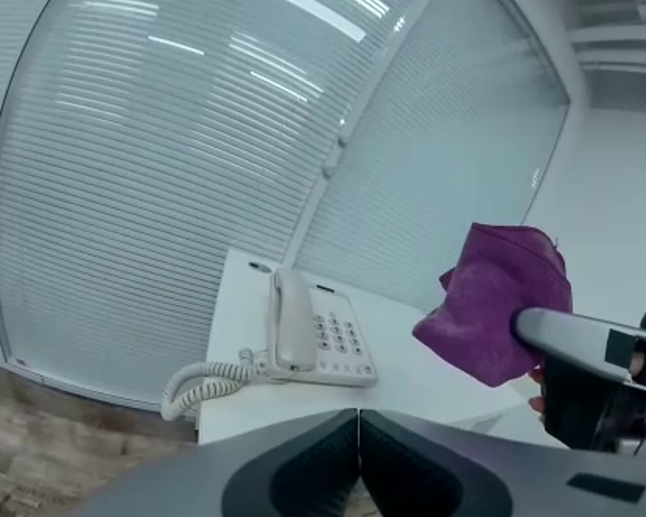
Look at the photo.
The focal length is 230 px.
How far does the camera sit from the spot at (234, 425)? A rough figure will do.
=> The spot at (234, 425) sits about 18 centimeters away.
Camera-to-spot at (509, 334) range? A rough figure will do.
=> Estimated at 12 centimeters.
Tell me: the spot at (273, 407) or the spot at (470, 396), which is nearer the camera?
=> Going with the spot at (273, 407).
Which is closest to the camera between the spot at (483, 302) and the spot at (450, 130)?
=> That would be the spot at (483, 302).
